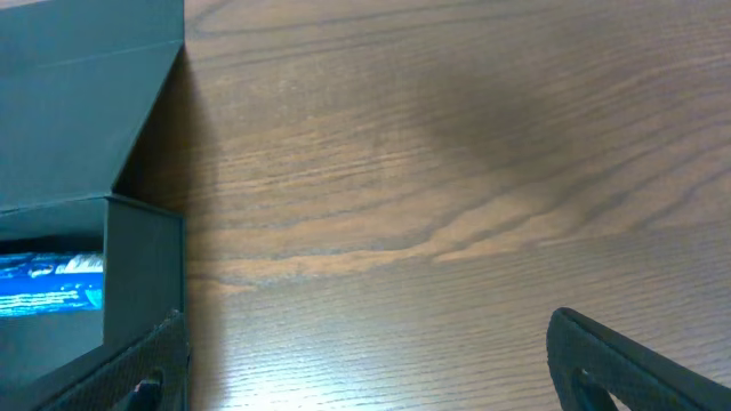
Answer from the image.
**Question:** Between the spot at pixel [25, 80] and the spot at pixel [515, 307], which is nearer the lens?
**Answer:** The spot at pixel [515, 307]

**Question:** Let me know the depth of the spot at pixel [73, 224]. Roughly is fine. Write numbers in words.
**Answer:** Twenty-seven centimetres

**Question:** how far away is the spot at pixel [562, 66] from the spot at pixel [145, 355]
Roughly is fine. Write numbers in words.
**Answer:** Thirty-three centimetres

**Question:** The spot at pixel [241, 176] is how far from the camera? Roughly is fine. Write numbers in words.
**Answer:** Thirty-one centimetres

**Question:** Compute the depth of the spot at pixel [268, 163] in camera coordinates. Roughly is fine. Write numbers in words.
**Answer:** Thirty-one centimetres

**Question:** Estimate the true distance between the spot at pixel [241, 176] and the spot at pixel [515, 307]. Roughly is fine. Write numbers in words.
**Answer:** Twenty-four centimetres

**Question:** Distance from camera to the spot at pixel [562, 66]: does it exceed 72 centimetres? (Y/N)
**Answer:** N

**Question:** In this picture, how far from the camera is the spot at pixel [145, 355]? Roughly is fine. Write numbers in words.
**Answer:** Eight centimetres

